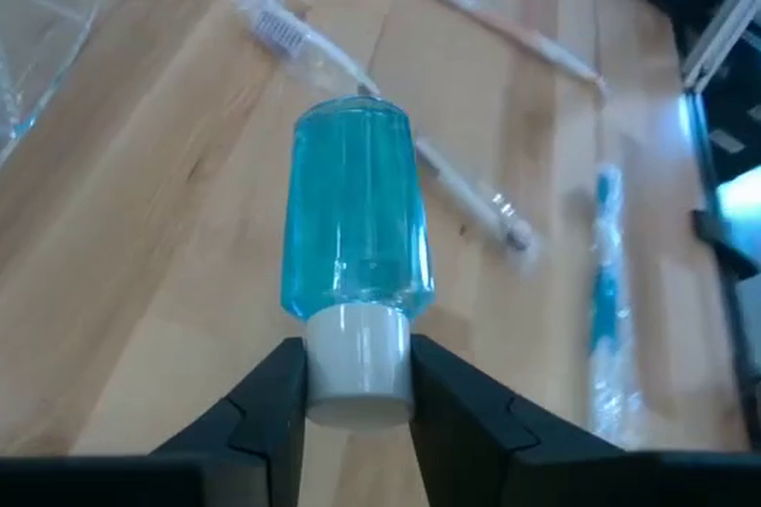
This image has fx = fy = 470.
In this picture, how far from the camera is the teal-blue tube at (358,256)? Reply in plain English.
The teal-blue tube at (358,256) sits about 4.1 inches away.
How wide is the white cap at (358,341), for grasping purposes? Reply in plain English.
Looks like 0.8 inches.
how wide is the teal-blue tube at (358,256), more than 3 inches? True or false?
False
